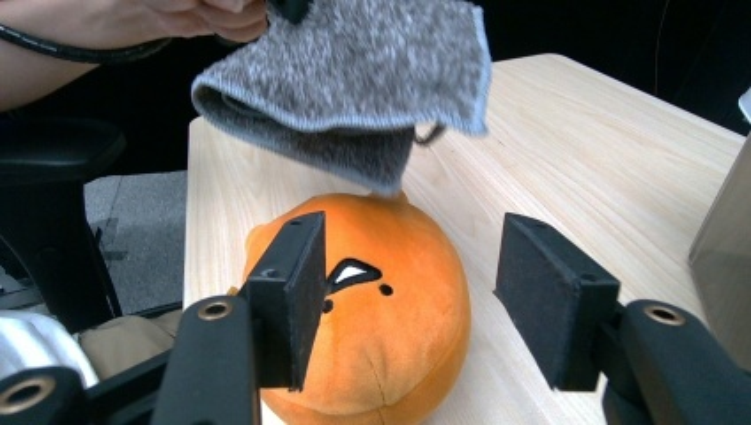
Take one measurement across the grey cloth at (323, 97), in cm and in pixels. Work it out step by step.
Real size ≈ 13.9 cm
Opposite edges: (193, 97), (486, 97)
Apparent size = 486 − 193 = 293 px
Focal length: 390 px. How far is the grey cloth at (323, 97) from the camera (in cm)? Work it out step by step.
Distance from the camera = focal length × real size / apparent size = 390 × 13.9 / 293 = 18.5 cm
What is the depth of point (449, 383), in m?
0.172
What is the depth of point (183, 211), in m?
1.444
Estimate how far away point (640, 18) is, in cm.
133.5
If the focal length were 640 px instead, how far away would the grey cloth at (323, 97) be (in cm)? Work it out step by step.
Distance from the camera = focal length × real size / apparent size = 640 × 13.9 / 293 = 30.4 cm
